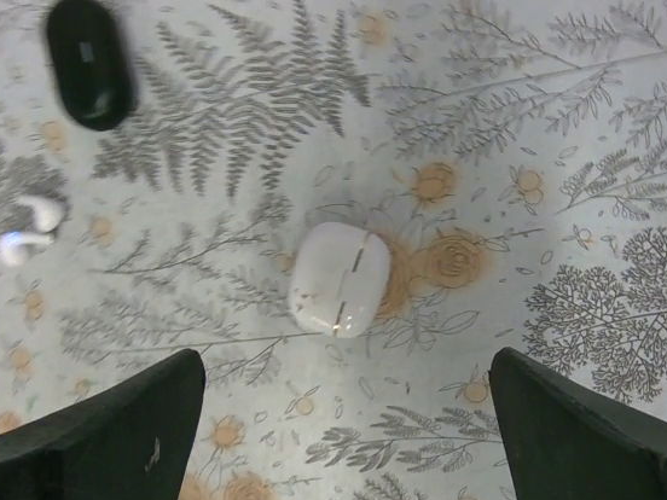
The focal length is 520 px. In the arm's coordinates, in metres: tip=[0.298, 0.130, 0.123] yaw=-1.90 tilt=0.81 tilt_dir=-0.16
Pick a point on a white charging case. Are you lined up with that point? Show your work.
White charging case: at (342, 260)
Spot straight below the gripper: (390, 313)
Gap right in the picture: about -0.020 m
Gap up in the picture: about 0.027 m
Picture right, in the arm's axes = (cos(yaw), sin(yaw)) = (cos(-1.90), sin(-1.90)) = (-0.323, -0.946)
Picture up, in the arm's axes = (-sin(yaw), cos(yaw)) = (0.946, -0.323)
Move = gap right * picture right + gap up * picture up = -0.020 * (-0.323, -0.946) + 0.027 * (0.946, -0.323) = (0.032, 0.010) m
Goal = tip + move = (0.298, 0.130) + (0.032, 0.010) = (0.330, 0.140) m
Length of the move = sqrt(0.032^2 + 0.010^2) = 0.034 m
Lined up (within 0.02 m)? 0.034 >= 0.02, so no
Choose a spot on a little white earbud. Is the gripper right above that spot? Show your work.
Little white earbud: at (47, 208)
Spot straight below the gripper: (390, 313)
Gap right in the picture: about -0.184 m
Gap up in the picture: about 0.055 m
Picture right, in the arm's axes = (cos(yaw), sin(yaw)) = (cos(-1.90), sin(-1.90)) = (-0.323, -0.946)
Picture up, in the arm's axes = (-sin(yaw), cos(yaw)) = (0.946, -0.323)
Move = gap right * picture right + gap up * picture up = -0.184 * (-0.323, -0.946) + 0.055 * (0.946, -0.323) = (0.111, 0.156) m
Goal = tip + move = (0.298, 0.130) + (0.111, 0.156) = (0.409, 0.286) m
Length of the move = sqrt(0.111^2 + 0.156^2) = 0.191 m
Lined up (within 0.02 m)? 0.191 >= 0.02, so no
